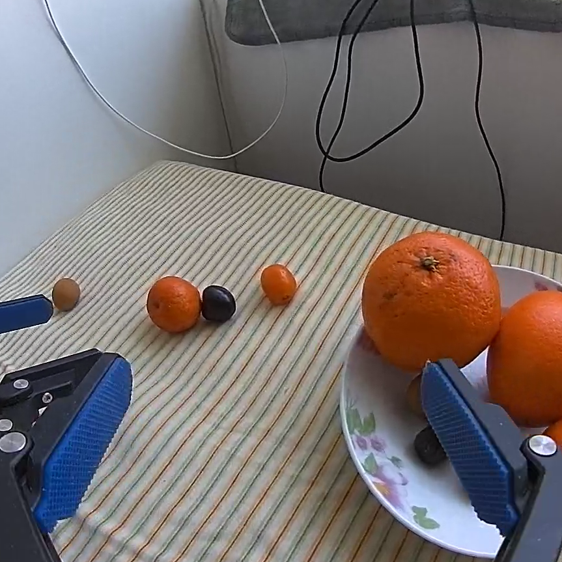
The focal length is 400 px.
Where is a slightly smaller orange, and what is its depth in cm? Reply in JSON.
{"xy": [279, 285], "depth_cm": 27.7}
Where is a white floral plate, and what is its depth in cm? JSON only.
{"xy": [427, 500], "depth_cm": 14.6}
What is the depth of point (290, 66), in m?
0.470
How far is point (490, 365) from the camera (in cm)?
17.6
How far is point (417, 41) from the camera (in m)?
0.333
